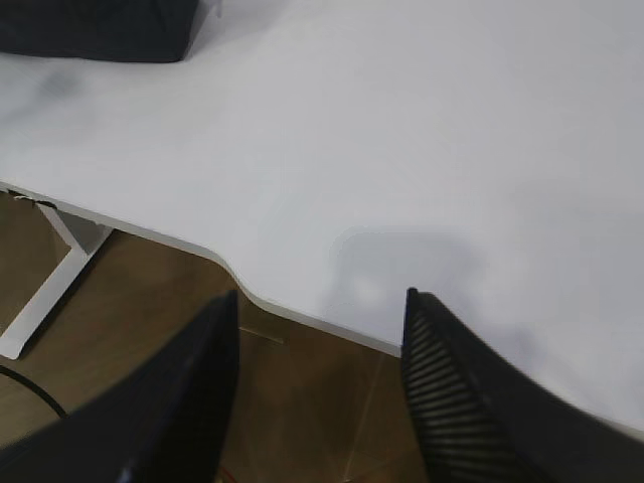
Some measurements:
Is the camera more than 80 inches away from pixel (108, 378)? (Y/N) N.
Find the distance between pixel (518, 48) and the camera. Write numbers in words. Twenty inches.
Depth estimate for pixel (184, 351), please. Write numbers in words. Four inches.
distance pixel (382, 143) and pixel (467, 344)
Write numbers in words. Fourteen inches.
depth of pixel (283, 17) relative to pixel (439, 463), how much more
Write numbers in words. Eighteen inches.
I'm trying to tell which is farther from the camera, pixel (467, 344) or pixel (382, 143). Pixel (382, 143).
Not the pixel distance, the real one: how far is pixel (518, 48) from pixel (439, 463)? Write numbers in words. Twenty inches.
